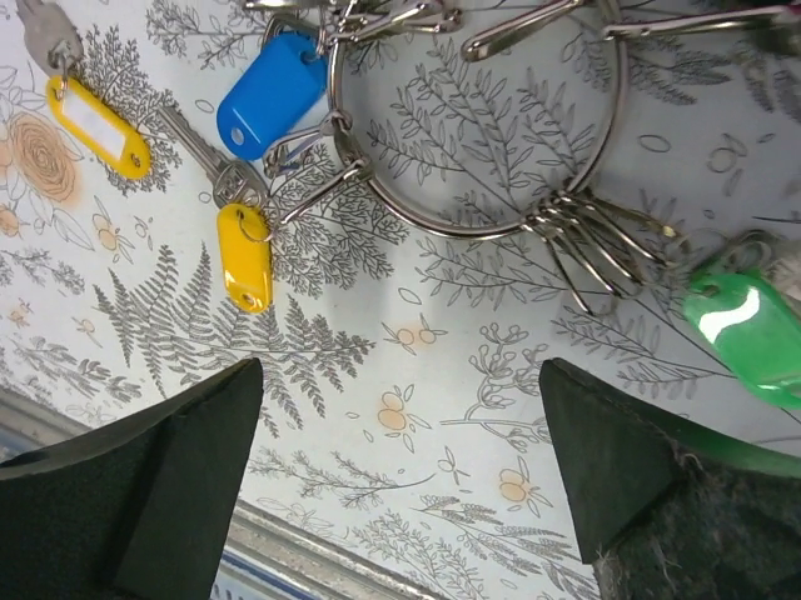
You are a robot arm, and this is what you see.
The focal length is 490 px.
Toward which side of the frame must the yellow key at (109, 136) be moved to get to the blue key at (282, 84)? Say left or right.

right

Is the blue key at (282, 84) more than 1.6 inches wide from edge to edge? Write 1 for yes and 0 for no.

0

